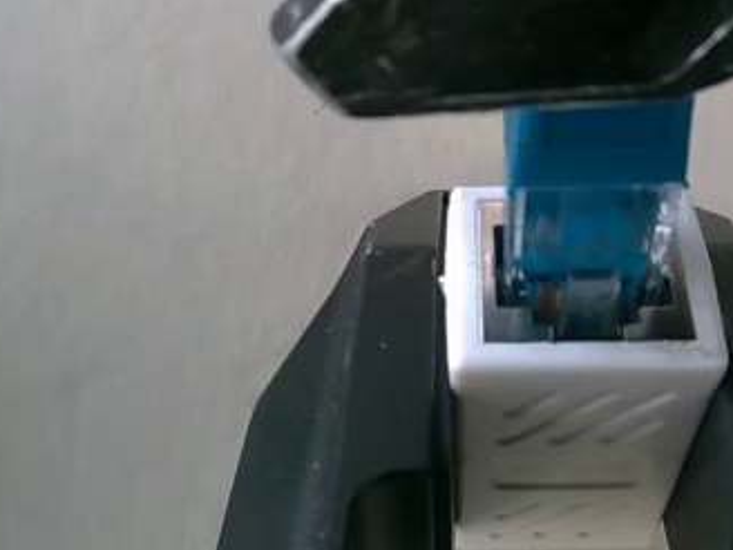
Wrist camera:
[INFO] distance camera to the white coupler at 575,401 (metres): 0.07
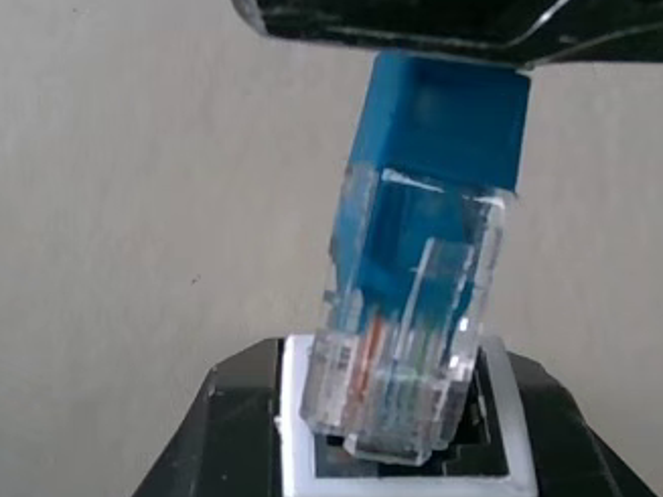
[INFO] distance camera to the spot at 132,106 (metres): 0.12
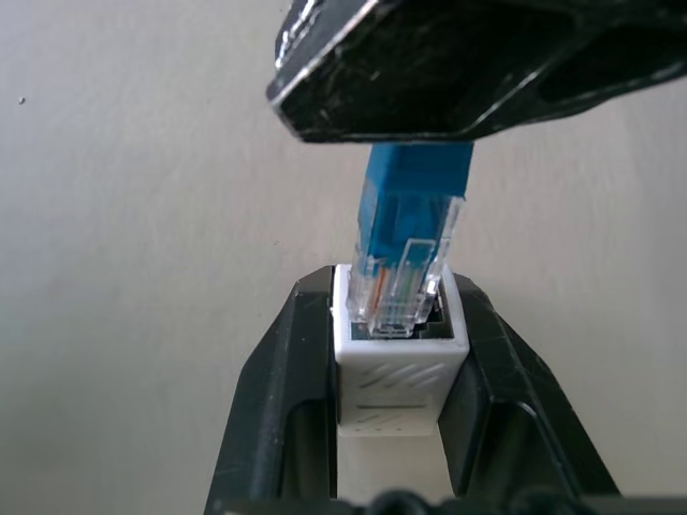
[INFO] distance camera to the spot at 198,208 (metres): 0.11
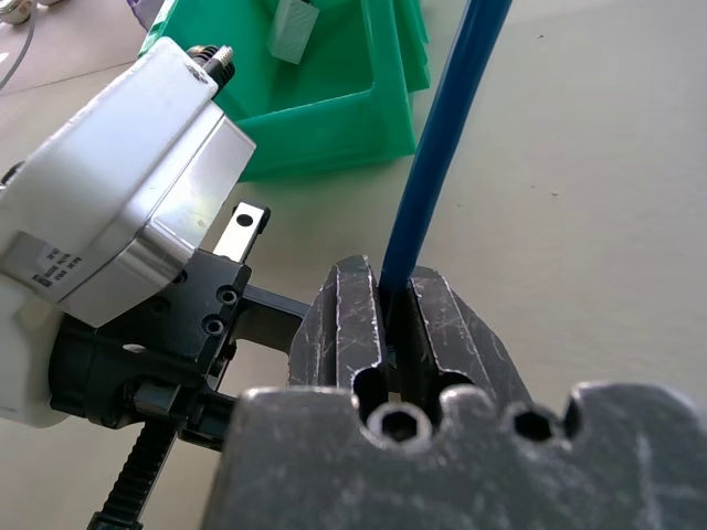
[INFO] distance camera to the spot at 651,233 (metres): 0.15
